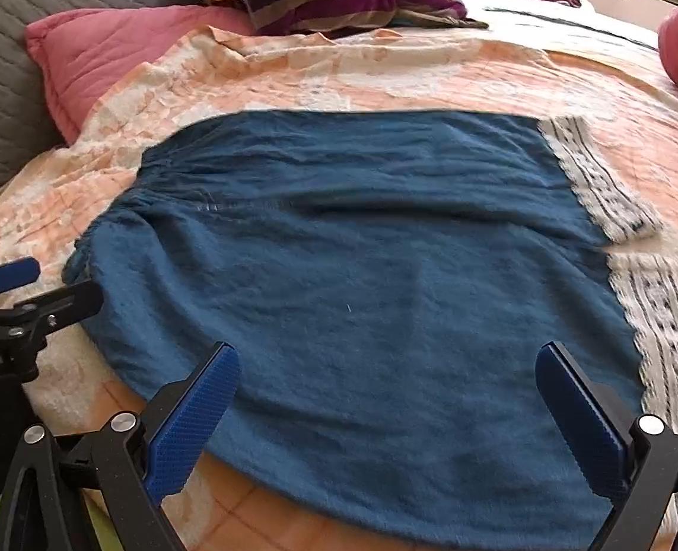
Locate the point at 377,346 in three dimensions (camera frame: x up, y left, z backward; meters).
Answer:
(-0.037, -0.020, -0.189)

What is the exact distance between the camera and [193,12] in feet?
1.95

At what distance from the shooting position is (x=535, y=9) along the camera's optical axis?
0.89 m

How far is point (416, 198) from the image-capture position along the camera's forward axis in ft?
0.86

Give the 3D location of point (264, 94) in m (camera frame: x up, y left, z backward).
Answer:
(0.269, 0.119, -0.496)

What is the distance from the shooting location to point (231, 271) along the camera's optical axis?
243mm

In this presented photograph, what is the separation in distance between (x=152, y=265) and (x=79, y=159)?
37.1cm

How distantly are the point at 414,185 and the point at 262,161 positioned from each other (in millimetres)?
156

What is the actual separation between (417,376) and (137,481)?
14.3 centimetres

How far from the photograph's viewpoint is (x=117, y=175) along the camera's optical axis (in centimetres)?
39.9

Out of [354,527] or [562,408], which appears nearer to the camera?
[562,408]

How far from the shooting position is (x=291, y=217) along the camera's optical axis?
0.27m

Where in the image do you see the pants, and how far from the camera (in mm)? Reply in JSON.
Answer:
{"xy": [361, 284], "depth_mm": 221}

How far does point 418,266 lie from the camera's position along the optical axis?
0.23m

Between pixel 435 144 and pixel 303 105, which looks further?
pixel 303 105

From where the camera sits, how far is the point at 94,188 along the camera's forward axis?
1.226 ft

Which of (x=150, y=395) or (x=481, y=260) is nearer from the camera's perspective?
(x=150, y=395)

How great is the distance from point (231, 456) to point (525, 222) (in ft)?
0.79
